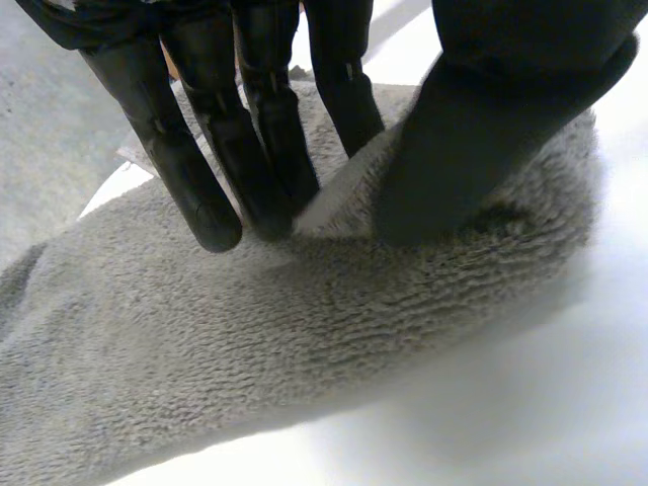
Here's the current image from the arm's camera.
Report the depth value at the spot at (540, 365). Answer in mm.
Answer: 107 mm.
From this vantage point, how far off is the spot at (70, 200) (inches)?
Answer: 31.9 in.
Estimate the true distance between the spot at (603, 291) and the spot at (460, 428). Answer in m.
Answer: 0.055 m.
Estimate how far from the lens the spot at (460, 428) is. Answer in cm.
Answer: 10.9 cm.
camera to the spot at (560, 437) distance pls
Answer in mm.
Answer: 97 mm.
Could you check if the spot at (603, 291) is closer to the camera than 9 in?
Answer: Yes.
